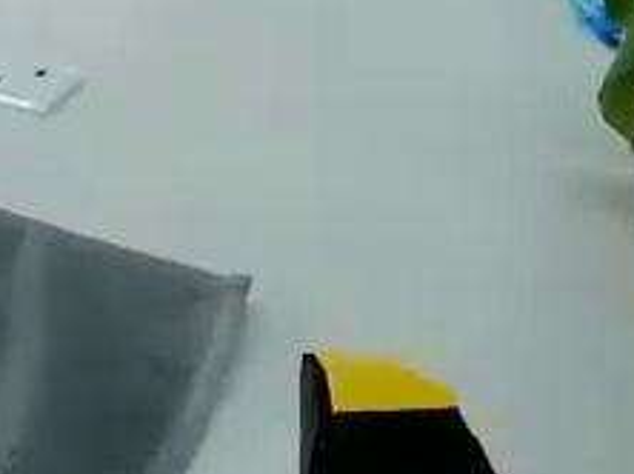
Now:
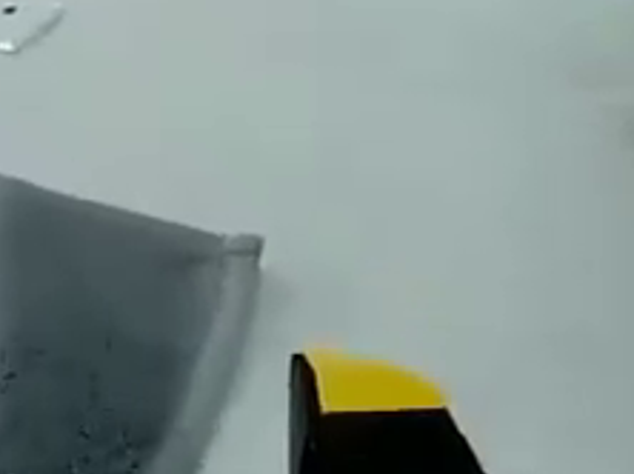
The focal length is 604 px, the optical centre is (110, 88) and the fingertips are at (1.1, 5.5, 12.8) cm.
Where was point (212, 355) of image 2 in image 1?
[205, 374]
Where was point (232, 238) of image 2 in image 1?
[227, 277]
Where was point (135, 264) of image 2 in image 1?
[147, 298]
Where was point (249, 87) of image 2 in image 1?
[247, 149]
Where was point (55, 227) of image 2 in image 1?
[84, 266]
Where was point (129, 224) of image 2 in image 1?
[144, 264]
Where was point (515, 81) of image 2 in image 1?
[480, 145]
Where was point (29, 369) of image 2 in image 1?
[55, 390]
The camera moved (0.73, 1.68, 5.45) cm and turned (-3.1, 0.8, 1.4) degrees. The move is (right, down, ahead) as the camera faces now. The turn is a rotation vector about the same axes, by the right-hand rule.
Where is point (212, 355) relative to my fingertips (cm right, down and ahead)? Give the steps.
In image 1: (205, 374)
Lens distortion: too large to triangulate
Depth by eye ≈ 17.4 cm
Right of the camera ≈ 3.2 cm
Down from the camera ≈ 8.4 cm
Offset = (right, down, depth) − fingertips = (3.2, 8.4, 17.4) − (1.1, 5.5, 12.8) = (2.1, 2.9, 4.6) cm
Would the fingertips close on that exact spot? no
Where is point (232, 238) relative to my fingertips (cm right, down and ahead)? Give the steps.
In image 1: (227, 277)
Lens distortion: too large to triangulate
Depth by eye ≈ 21.4 cm
Right of the camera ≈ 4.5 cm
Down from the camera ≈ 5.5 cm
Offset = (right, down, depth) − fingertips = (4.5, 5.5, 21.4) − (1.1, 5.5, 12.8) = (3.4, 0.0, 8.6) cm
Would the fingertips close on that exact spot? no
